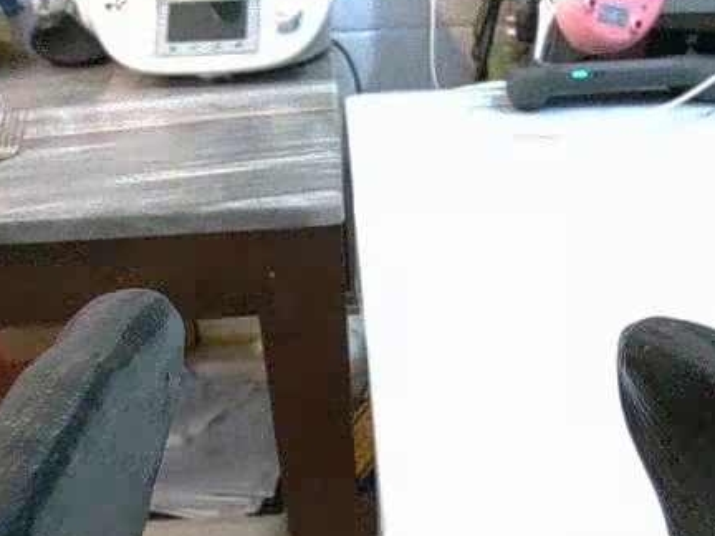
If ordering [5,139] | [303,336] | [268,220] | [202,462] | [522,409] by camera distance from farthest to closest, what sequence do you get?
[202,462] → [5,139] → [303,336] → [268,220] → [522,409]

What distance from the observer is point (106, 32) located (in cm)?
73.4

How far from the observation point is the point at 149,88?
28.78 inches

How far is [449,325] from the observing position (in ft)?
0.87

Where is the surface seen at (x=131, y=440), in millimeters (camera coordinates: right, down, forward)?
(-27, 20, 79)

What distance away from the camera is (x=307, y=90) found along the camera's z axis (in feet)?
2.24

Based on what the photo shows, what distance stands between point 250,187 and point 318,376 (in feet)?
0.47

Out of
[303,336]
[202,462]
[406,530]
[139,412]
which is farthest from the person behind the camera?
[202,462]

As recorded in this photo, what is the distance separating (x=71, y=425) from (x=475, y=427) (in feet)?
0.53

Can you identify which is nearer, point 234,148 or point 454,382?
point 454,382

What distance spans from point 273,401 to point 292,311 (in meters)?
0.08

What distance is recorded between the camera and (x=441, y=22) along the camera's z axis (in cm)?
99.2

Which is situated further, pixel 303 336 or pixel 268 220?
pixel 303 336

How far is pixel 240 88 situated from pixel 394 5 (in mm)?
378

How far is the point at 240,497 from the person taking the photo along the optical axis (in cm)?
79.2

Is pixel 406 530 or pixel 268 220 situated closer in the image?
pixel 406 530

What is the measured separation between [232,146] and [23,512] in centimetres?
47.4

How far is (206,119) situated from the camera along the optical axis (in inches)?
23.50

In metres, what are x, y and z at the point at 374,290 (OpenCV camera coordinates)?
(0.008, 0.010, 0.295)

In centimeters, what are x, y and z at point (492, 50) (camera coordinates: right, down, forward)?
(17.3, -27.7, 87.2)

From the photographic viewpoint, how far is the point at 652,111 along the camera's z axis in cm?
55.4

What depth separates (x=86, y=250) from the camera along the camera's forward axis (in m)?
0.41

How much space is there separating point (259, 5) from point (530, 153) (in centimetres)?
39.2
